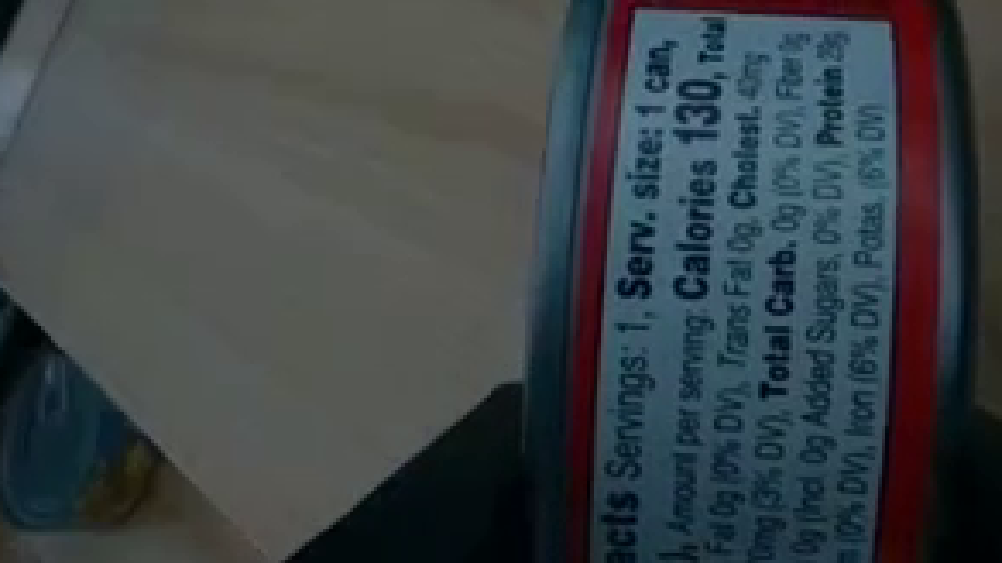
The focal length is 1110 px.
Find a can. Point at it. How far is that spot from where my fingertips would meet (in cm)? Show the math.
Where the fingertips would meet: at (711, 416), depth ≈ 10.9 cm
Can: at (749, 362), depth ≈ 7.8 cm
Forward = object depth - fingertip depth = 7.8 - 10.9 = -3.1 cm
Right of the fingertips ≈ 0.0 cm
Down from the fingertips ≈ -0.9 cm
Total distance = √(forward² + right² + down²) = √((-3.1)² + 0.0² + (-0.9)²) = 3.2 cm
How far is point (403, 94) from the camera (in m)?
0.237
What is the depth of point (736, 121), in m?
0.081
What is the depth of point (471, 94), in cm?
22.5
